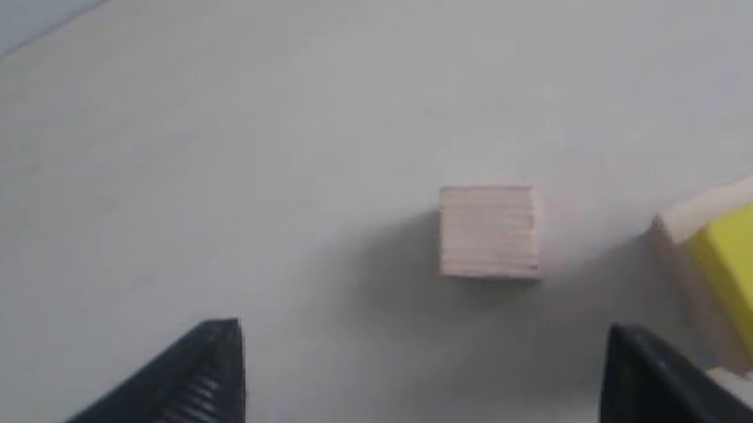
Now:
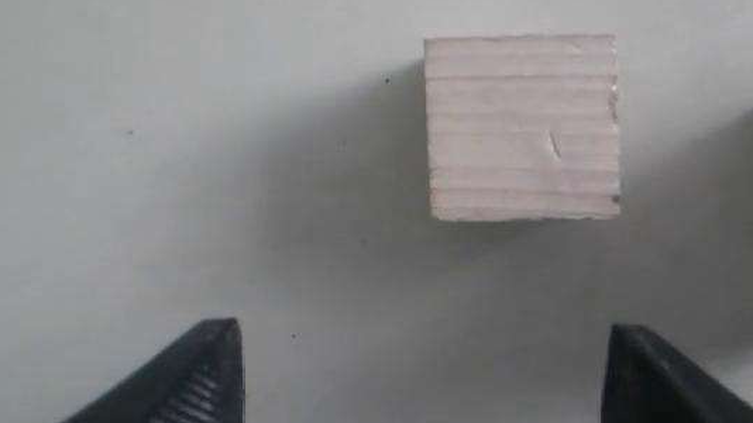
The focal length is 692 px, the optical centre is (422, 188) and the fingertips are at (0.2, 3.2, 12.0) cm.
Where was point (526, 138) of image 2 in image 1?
[490, 235]
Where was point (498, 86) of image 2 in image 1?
[476, 210]
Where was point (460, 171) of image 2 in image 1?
[456, 250]
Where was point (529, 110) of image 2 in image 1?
[491, 222]
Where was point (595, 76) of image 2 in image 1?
[522, 206]
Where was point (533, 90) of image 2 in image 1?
[493, 212]
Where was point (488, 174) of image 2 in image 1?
[470, 253]
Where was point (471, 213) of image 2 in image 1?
[461, 272]
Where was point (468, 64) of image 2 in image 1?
[462, 199]
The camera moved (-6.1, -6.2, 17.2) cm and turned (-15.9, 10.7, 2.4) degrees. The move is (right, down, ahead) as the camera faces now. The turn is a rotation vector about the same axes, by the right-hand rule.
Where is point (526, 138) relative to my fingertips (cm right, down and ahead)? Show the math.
Match in image 1: (490, 235)
Lens distortion: small
Without the rotation = (490, 235) rotated by (15.9, -10.7, -2.4) degrees = (357, 40)
Parallax in x = 357 − 526 = -169 px
Pixels from centre = 357 − 422 = -65 px
Depth = (focal length × move right − pixels from centre × move ahead) ÷ parallax = (692 × (-6.1) − (-65) × 17.2) ÷ (-169) = (-4221.2 − (-1118)) ÷ (-169) = -3103.2 ÷ (-169) = 18.4 cm
Right of the camera = (x − centre x) × depth ÷ focal length = (526 − 422) × 18.4 ÷ 692 = 2.8 cm
Down from the camera = (y − centre y) × depth ÷ focal length = (138 − 188) × 18.4 ÷ 692 = -1.3 cm
From the fingertips = (right, down, depth) − fingertips = (2.8, -1.3, 18.4) − (0.2, 3.2, 12.0) = (2.6, -4.5, 6.4) cm
Is that point where the fingertips would close? no
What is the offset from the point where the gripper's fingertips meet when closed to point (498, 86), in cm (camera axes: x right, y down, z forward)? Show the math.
Match in image 1: (476, 210)
Lens distortion: small
Without the rotation = (476, 210) rotated by (15.9, -10.7, -2.4) degrees = (342, 14)
Parallax in x = 342 − 498 = -156 px
Pixels from centre = 342 − 422 = -80 px
Depth = (focal length × move right − pixels from centre × move ahead) ÷ parallax = (692 × (-6.1) − (-80) × 17.2) ÷ (-156) = (-4221.2 − (-1376)) ÷ (-156) = -2845.2 ÷ (-156) = 18.2 cm
Right of the camera = (x − centre x) × depth ÷ focal length = (498 − 422) × 18.2 ÷ 692 = 2.0 cm
Down from the camera = (y − centre y) × depth ÷ focal length = (86 − 188) × 18.2 ÷ 692 = -2.7 cm
From the fingertips = (right, down, depth) − fingertips = (2.0, -2.7, 18.2) − (0.2, 3.2, 12.0) = (1.8, -5.9, 6.2) cm
Is that point where the fingertips would close? no
